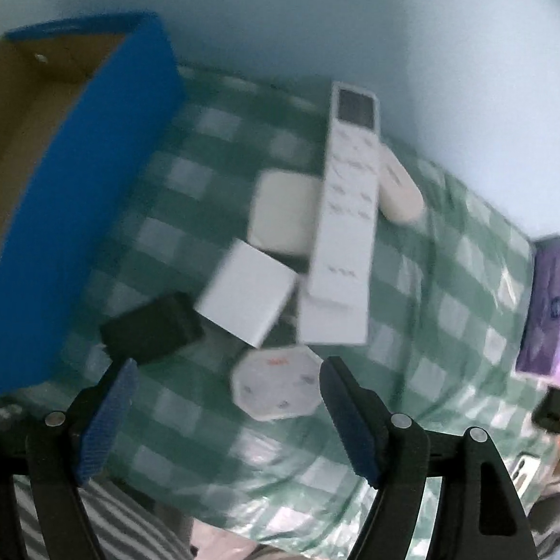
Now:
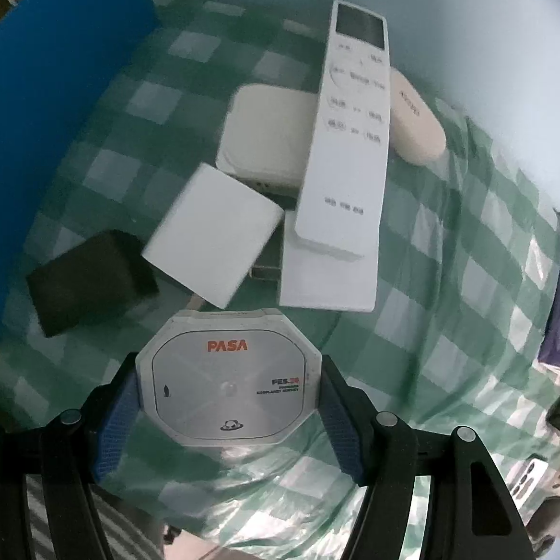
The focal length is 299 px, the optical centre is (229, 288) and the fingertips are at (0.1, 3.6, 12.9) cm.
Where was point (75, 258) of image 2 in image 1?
[148, 312]
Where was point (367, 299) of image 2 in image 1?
[360, 335]
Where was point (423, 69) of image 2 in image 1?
[406, 134]
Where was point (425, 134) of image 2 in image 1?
[406, 201]
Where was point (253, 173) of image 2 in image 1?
[275, 245]
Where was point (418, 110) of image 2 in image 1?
[400, 182]
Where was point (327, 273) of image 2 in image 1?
[331, 319]
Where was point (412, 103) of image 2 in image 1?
[395, 175]
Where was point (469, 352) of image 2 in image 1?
[448, 368]
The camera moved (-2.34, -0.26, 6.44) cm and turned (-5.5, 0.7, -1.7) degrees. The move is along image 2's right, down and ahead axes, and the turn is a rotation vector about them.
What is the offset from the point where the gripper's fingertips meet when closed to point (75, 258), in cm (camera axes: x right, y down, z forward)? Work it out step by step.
Same point in image 1: (148, 312)
Lens distortion: too large to triangulate
Estimated depth ≈ 15.9 cm
Right of the camera ≈ -9.1 cm
Down from the camera ≈ -1.8 cm
From the fingertips = (right, down, depth) − fingertips = (-9.1, -1.8, 15.9) − (0.1, 3.6, 12.9) = (-9.2, -5.4, 3.0) cm
Between the fingers? no
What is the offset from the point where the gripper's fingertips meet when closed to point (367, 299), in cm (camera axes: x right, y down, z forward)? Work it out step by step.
Same point in image 1: (360, 335)
Lens distortion: too large to triangulate
Estimated depth ≈ 14.1 cm
Right of the camera ≈ 7.0 cm
Down from the camera ≈ 0.6 cm
From the fingertips = (right, down, depth) − fingertips = (7.0, 0.6, 14.1) − (0.1, 3.6, 12.9) = (6.9, -3.0, 1.2) cm
Between the fingers? no
